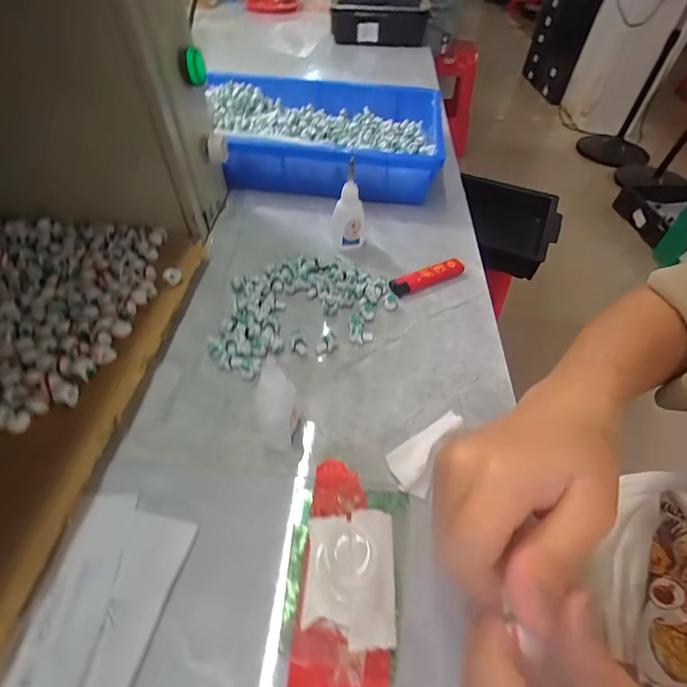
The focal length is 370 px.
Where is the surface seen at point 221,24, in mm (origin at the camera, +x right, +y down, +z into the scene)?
(-404, -1058, 1214)

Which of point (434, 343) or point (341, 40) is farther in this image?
point (341, 40)

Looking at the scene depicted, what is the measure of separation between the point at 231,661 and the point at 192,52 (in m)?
0.433

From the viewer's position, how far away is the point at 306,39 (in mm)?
1184

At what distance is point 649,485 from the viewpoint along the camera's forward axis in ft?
1.192

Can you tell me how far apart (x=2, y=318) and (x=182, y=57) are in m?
0.260

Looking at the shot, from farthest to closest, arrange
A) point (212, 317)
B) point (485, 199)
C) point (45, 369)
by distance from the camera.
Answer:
point (485, 199) → point (212, 317) → point (45, 369)

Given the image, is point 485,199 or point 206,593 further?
point 485,199

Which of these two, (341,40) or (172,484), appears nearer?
(172,484)

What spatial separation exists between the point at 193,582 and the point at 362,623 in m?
0.094

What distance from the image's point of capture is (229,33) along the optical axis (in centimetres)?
124.7

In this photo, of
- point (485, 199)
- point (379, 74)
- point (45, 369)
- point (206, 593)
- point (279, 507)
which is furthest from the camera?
point (379, 74)

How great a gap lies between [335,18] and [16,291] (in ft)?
3.251

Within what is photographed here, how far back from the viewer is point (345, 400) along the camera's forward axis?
27.3 cm

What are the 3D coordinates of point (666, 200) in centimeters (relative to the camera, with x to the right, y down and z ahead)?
(173.2, -76.5, 196.5)

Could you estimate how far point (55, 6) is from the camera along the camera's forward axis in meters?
0.356

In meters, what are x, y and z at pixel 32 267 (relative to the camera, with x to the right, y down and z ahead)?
(-0.276, -0.067, 0.325)

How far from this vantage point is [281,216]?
42.6cm

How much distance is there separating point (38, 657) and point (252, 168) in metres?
0.442

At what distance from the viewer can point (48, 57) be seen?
390mm

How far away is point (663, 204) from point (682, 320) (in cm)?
237.8

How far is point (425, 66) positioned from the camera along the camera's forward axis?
960 mm

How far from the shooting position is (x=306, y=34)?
116.5cm
